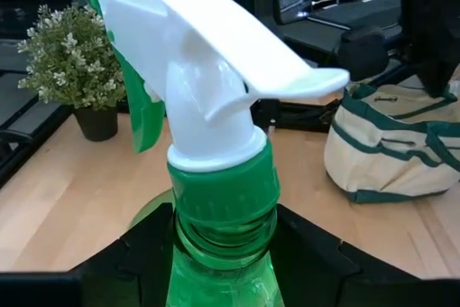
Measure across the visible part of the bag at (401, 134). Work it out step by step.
Real size ~ 16.3 cm
Edges: (400, 87), (404, 200)
Size in pixels = sqrt((404 - 400)**2 + (200 - 87)**2) = 113 px
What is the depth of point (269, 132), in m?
0.57
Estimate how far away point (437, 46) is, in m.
0.30
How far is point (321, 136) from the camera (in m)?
0.57
